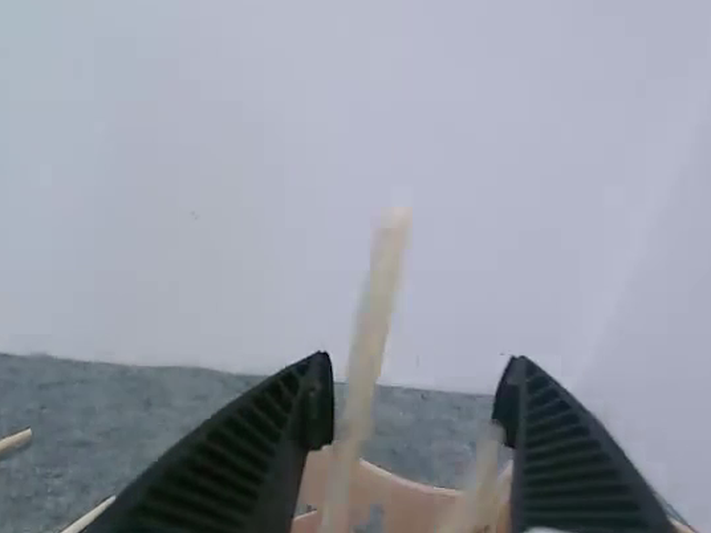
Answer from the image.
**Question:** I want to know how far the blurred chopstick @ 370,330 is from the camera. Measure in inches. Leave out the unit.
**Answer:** 20.3

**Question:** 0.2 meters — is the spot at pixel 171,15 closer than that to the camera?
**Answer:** No.

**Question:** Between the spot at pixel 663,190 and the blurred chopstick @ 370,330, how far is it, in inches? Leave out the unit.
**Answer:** 11.4

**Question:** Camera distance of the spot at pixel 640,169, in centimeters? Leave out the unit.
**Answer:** 52.1

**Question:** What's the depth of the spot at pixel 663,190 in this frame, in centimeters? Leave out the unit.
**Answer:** 52.4

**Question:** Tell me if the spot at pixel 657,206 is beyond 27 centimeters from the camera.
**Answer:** Yes.

